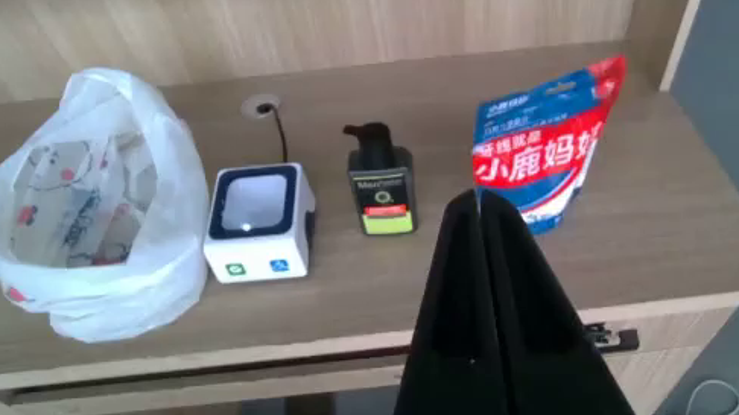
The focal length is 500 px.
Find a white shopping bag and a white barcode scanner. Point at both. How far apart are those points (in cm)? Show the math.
White shopping bag: pixel (81, 210), depth ~ 59.1 cm
White barcode scanner: pixel (259, 221), depth ~ 50.6 cm
Offset across the image ~ 24.8 cm
Depth offset = 59.1 - 50.6 = 8.5 cm
Straight-line distance = sqrt(offset across the image**2 + depth offset**2) = sqrt(24.8**2 + 8.5**2) = 26.2 cm
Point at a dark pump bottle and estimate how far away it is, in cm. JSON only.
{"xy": [380, 186], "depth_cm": 49.9}
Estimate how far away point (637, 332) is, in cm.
58.7
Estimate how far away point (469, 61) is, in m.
0.786
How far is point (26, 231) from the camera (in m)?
0.534
